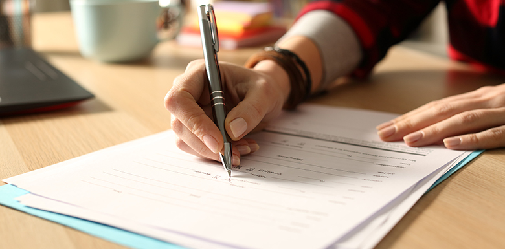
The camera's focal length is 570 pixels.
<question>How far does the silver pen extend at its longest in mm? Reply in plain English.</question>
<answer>Best guess, 125 millimeters.</answer>
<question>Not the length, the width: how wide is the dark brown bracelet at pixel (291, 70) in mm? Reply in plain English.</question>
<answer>Probably around 58 millimeters.</answer>
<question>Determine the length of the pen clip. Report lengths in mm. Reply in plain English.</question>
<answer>About 36 millimeters.</answer>
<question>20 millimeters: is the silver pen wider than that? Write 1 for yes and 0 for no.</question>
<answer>0</answer>
